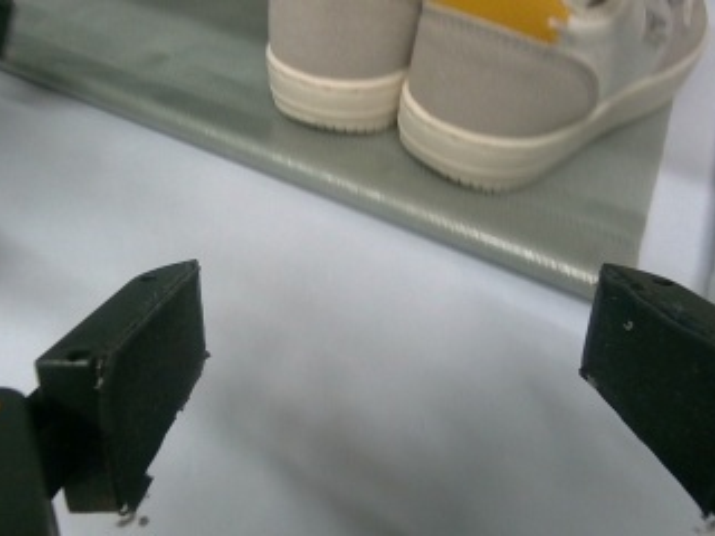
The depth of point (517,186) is 17.3 cm.
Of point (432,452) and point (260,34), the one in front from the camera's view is point (432,452).
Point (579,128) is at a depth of 16.1 cm.
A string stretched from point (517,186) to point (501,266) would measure 3.5 cm.
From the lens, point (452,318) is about 14.2 cm away.
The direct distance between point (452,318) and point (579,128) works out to 7.8 cm.
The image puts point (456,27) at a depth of 14.1 cm.
